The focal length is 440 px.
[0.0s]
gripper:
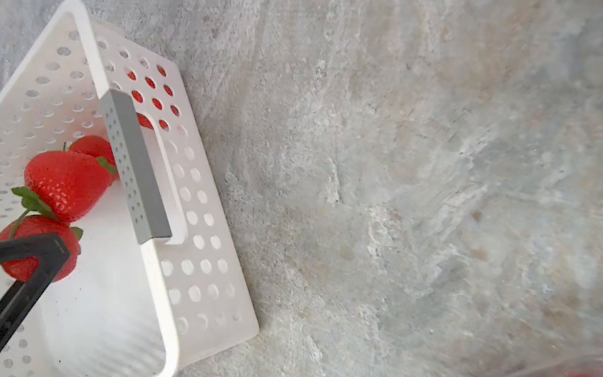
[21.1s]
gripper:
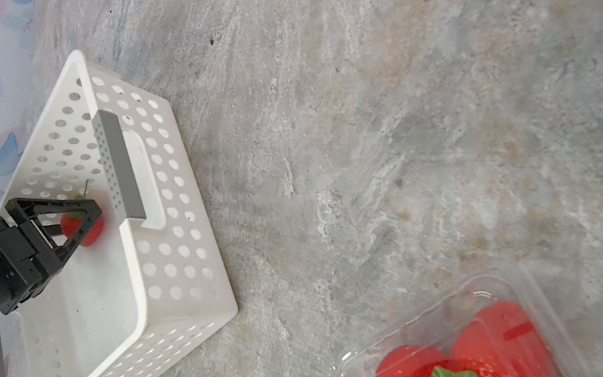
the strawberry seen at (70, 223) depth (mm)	429
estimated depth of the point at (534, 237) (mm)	194
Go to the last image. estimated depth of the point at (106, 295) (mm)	429
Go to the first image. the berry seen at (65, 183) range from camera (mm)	251
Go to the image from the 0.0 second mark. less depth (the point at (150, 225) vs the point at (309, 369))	point at (150, 225)
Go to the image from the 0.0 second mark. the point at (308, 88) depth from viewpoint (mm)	273
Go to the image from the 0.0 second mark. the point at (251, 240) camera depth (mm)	286
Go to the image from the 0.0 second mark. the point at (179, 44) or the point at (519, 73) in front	point at (519, 73)
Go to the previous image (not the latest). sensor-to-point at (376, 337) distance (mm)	234
